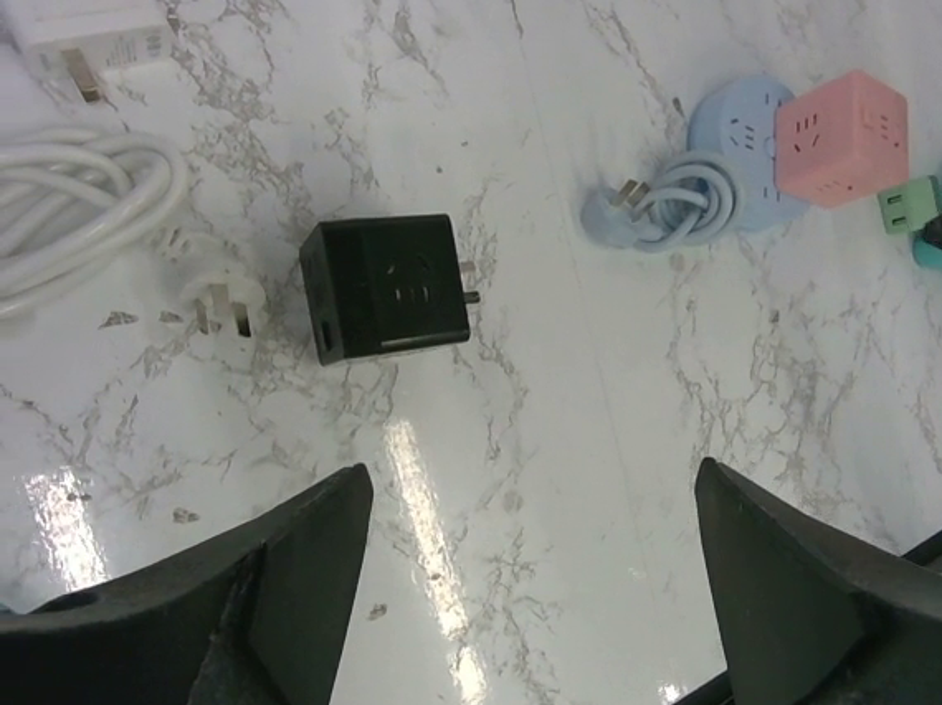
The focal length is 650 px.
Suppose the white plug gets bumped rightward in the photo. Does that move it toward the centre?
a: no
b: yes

b

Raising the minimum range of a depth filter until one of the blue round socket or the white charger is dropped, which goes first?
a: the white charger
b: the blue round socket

a

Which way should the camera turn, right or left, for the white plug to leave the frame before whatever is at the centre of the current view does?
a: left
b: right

b

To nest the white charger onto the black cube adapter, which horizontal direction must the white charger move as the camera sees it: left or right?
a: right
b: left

a

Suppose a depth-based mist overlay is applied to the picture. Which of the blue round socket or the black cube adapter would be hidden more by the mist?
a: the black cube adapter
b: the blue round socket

b

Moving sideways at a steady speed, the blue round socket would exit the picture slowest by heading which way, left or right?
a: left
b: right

a

